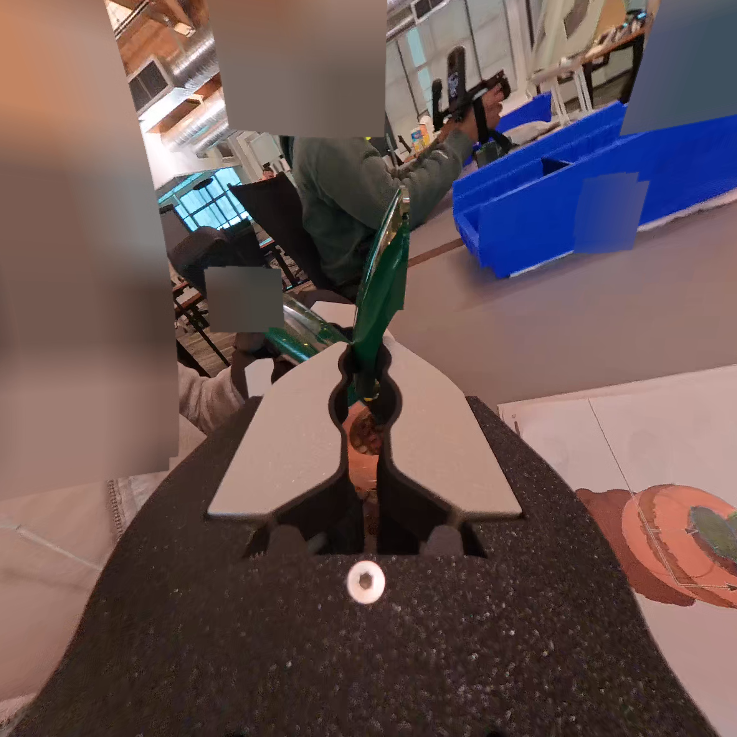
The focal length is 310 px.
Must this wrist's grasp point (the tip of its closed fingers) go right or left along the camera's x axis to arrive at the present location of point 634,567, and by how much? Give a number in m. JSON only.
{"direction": "right", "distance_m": 0.127}

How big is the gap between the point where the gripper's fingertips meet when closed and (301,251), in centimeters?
94.9

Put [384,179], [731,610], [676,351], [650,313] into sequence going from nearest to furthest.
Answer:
[731,610] → [676,351] → [650,313] → [384,179]

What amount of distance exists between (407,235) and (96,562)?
300mm

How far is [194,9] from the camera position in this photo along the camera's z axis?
369.6 centimetres

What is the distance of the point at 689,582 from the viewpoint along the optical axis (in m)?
0.134

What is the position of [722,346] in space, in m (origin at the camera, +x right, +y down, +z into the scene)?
(0.243, -0.015, 0.212)

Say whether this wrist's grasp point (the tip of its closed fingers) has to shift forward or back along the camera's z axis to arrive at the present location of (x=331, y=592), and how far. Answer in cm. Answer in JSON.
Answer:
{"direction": "back", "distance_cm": 9.5}

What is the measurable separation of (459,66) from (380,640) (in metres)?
1.070

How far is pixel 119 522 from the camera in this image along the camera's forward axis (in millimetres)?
239

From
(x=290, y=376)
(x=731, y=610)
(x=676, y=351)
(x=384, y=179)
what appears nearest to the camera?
(x=290, y=376)

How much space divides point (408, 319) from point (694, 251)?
0.303m

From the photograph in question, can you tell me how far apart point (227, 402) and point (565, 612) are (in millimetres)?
383

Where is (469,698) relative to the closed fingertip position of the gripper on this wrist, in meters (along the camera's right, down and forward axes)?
(0.014, 0.052, -0.105)

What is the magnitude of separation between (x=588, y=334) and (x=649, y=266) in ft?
0.387

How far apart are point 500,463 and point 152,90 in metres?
5.599

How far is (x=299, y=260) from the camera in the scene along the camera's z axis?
0.977 metres

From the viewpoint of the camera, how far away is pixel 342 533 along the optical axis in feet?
0.723

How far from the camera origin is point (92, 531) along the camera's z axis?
0.751 ft

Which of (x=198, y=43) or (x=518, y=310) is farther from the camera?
(x=198, y=43)

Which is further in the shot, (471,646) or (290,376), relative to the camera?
(290,376)

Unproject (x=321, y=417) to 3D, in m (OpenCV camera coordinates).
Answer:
(-0.013, 0.014, 0.086)

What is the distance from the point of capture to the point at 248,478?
0.070 m

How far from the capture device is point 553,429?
21.9cm

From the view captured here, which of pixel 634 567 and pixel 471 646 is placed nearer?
pixel 471 646

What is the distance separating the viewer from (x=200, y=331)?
2.772 m

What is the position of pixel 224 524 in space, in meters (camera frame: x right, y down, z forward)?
(-0.028, 0.031, 0.061)
